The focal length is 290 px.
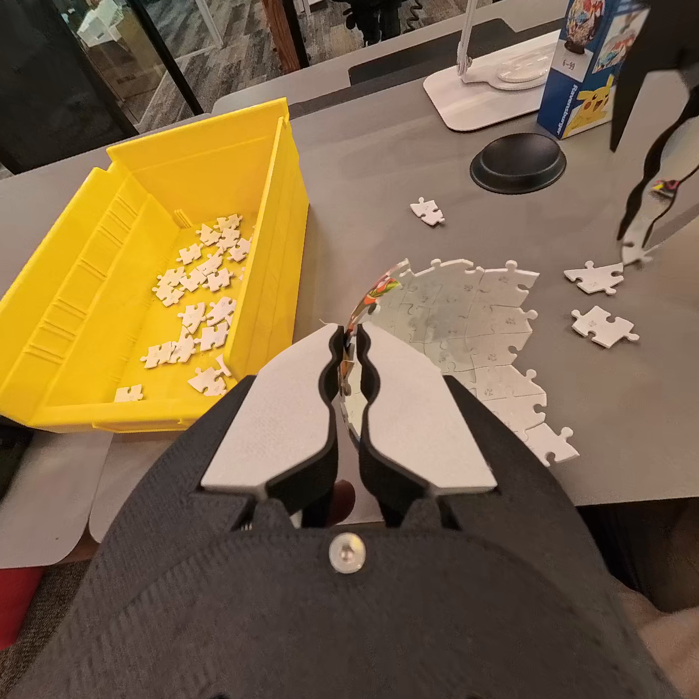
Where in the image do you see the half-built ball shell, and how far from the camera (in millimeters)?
(465, 340), 184 millimeters

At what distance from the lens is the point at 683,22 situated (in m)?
0.147

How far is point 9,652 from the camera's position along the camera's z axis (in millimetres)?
844

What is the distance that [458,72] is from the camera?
39.8cm

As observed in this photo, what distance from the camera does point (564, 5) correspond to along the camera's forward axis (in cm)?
44.7

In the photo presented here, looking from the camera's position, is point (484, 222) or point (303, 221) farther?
point (303, 221)

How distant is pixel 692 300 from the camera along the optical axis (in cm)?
21.1

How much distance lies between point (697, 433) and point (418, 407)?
0.700 feet

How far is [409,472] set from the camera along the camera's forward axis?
65 mm

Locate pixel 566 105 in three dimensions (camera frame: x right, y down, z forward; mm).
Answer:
(219, -247, 296)

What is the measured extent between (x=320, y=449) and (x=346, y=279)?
24.3cm

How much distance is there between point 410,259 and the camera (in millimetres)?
287

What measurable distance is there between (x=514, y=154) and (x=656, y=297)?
192 mm

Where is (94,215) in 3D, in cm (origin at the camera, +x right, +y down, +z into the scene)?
(-25.6, -13.5, 29.5)

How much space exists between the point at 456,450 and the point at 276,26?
290.4 cm

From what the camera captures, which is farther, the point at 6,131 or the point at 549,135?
the point at 6,131

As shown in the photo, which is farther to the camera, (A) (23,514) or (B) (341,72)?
(B) (341,72)

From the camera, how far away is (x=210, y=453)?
70mm
